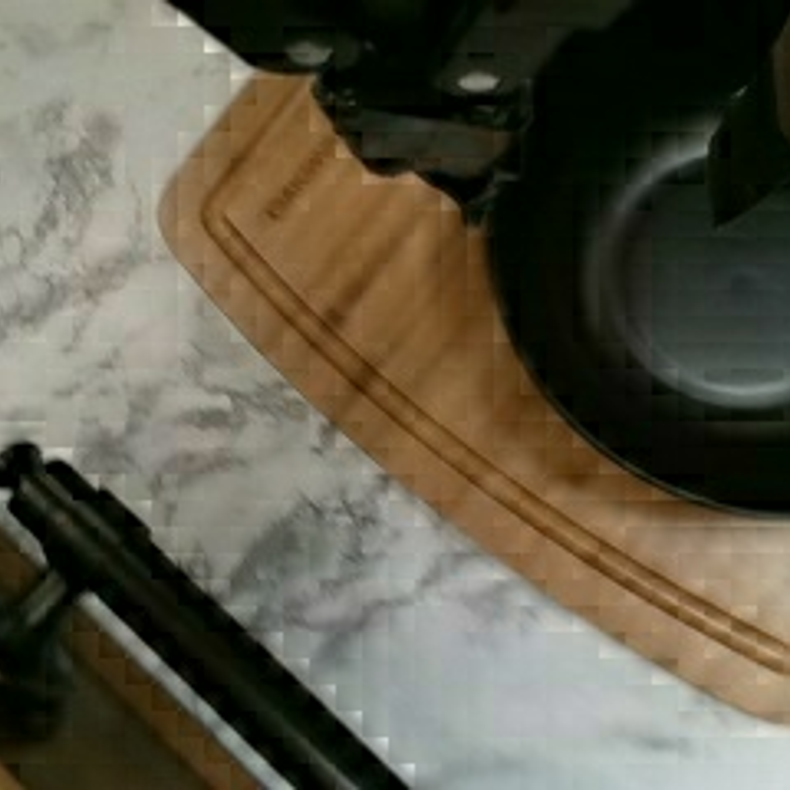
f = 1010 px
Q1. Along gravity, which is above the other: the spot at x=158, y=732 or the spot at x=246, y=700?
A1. the spot at x=246, y=700

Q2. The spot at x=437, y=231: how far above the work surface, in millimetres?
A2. 19 mm

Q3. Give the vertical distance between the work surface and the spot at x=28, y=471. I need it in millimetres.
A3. 85 mm

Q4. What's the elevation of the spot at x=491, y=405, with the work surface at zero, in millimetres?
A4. 19 mm

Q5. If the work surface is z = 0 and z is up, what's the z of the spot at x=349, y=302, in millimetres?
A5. 19 mm

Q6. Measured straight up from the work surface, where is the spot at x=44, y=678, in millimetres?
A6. 82 mm

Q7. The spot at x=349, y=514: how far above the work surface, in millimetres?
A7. 0 mm

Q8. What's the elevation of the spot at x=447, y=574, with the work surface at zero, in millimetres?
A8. 0 mm

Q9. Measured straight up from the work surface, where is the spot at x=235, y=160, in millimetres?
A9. 21 mm

